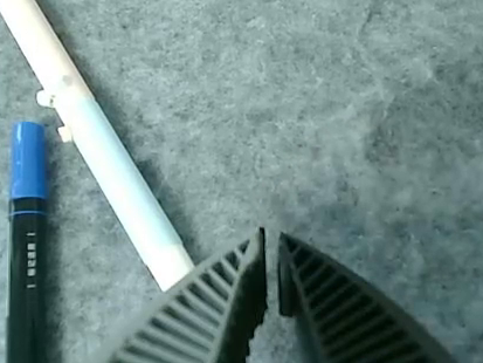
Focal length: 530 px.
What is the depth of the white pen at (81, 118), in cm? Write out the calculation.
Actual size ≈ 1.6 cm
Edges: (60, 132), (101, 107)
Size in pixels = √((101 − 60)² + (132 − 107)²) = 48 px
Depth = focal length × actual size / size in pixels = 530 × 1.6 / 48 = 17.7 cm
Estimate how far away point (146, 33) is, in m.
0.192
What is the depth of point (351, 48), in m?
0.180
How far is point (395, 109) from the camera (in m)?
0.172
